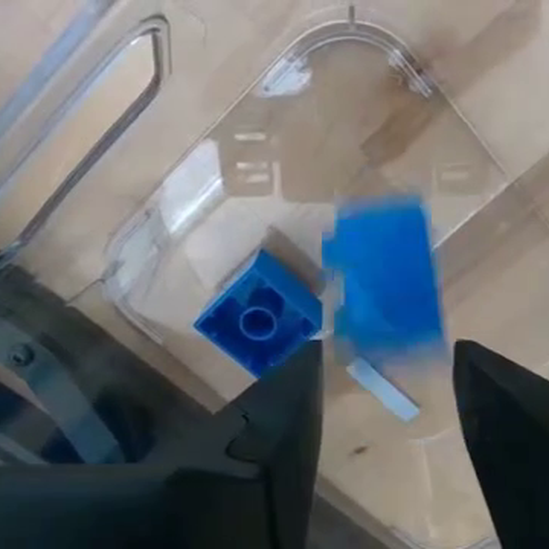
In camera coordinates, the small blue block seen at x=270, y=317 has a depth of 18.0 centimetres.
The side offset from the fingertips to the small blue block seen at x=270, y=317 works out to 3.5 centimetres left.
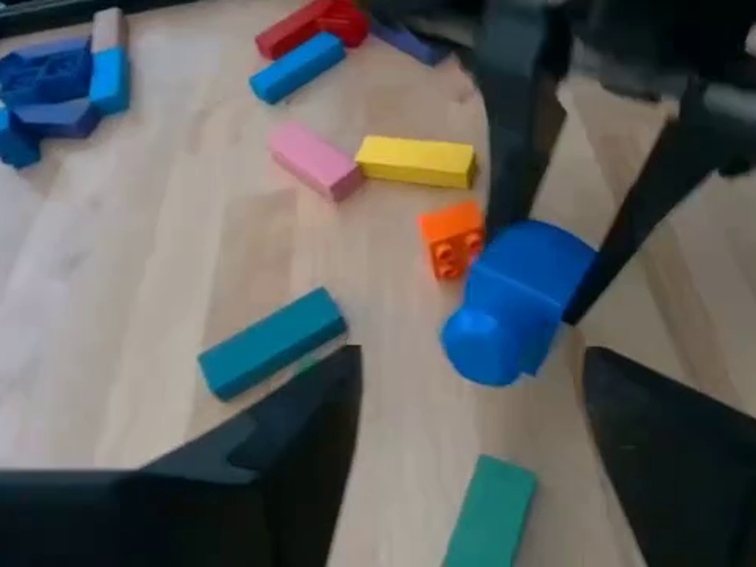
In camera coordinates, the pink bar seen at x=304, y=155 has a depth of 32.5 centimetres.
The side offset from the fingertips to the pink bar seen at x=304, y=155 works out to 8.9 centimetres left.
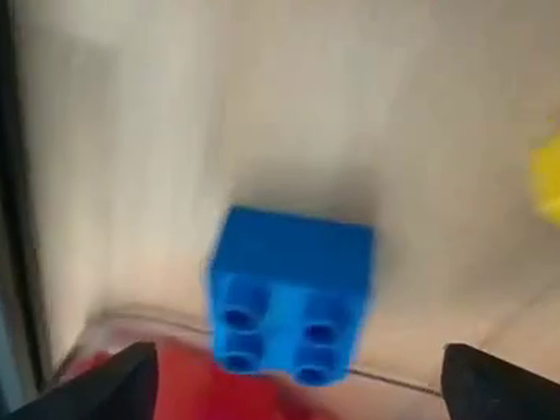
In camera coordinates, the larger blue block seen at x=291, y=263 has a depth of 9.7 centimetres.
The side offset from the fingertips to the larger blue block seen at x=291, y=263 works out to 0.3 centimetres left.
